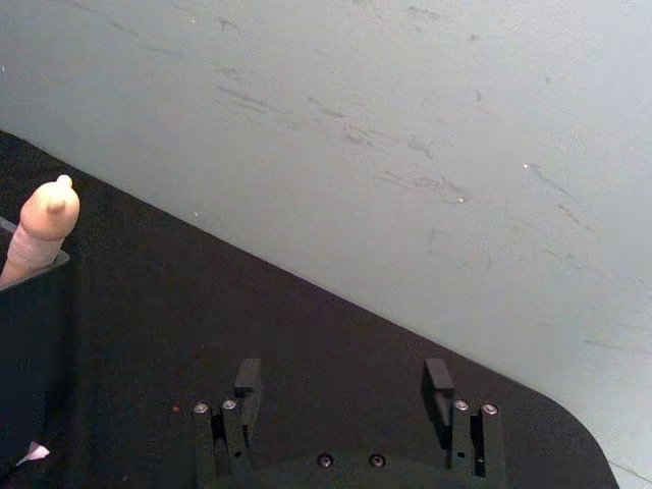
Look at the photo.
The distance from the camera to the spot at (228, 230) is 471 millimetres.
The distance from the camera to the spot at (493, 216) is 379 millimetres.
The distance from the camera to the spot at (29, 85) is 475 millimetres.
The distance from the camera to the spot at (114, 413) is 257 millimetres.
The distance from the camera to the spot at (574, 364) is 411 millimetres.
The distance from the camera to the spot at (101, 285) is 338 millimetres.
